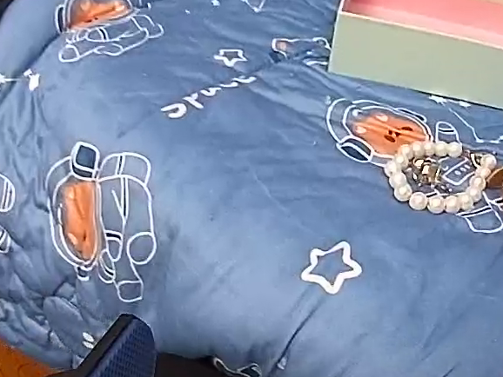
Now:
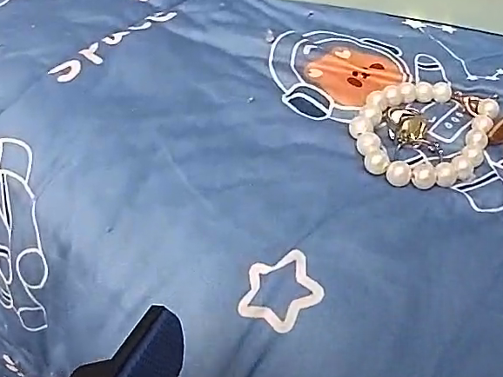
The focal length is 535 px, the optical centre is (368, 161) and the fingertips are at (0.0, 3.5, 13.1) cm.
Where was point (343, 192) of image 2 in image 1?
[378, 209]
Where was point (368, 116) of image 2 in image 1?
[398, 162]
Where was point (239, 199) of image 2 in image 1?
[305, 207]
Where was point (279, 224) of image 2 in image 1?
[333, 225]
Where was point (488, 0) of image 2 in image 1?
[498, 83]
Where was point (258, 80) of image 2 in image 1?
[319, 131]
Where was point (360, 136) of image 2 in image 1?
[391, 175]
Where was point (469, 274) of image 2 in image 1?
[464, 269]
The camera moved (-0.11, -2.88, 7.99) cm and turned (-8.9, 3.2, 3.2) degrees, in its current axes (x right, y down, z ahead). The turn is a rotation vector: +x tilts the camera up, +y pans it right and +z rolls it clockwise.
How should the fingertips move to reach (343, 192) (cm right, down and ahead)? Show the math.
Match in image 1: (378, 209)
Lens distortion: small
Corrected for the turn = (378, 209) rotated by (8.9, -3.2, -3.2) degrees = (348, 126)
Disparity in y = 126 - 192 = -66 px
Pixels from centre = 126 - 161 = -35 px
Depth = (focal length * move down - pixels from centre * move ahead) / disparity = (535 * (-2.88) - (-35) * 7.99) / (-66) = (-1540.8 - (-279.65)) / (-66) = -1261.15 / (-66) = 19.1 cm
Right of the camera = (x - centre x) * depth / focal length = (343 - 368) * 19.1 / 535 = -0.9 cm
Down from the camera = (y - centre y) * depth / focal length = (192 - 161) * 19.1 / 535 = 1.1 cm
From the fingertips = (right, down, depth) - fingertips = (-0.9, 1.1, 19.1) - (0.0, 3.5, 13.1) = (-0.9, -2.4, 6.0) cm
Between the fingers? no
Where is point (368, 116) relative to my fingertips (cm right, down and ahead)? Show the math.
Match in image 1: (398, 162)
Lens distortion: small
Corrected for the turn = (398, 162) rotated by (8.9, -3.2, -3.2) degrees = (366, 77)
Disparity in y = 77 - 116 = -39 px
Pixels from centre = 77 - 161 = -84 px
Depth = (focal length * move down - pixels from centre * move ahead) / disparity = (535 * (-2.88) - (-84) * 7.99) / (-39) = (-1540.8 - (-671.16)) / (-39) = -869.64 / (-39) = 22.3 cm
Right of the camera = (x - centre x) * depth / focal length = (368 - 368) * 22.3 / 535 = 0.0 cm
Down from the camera = (y - centre y) * depth / focal length = (116 - 161) * 22.3 / 535 = -1.9 cm
From the fingertips = (right, down, depth) - fingertips = (0.0, -1.9, 22.3) - (0.0, 3.5, 13.1) = (0.0, -5.4, 9.2) cm
Between the fingers? no
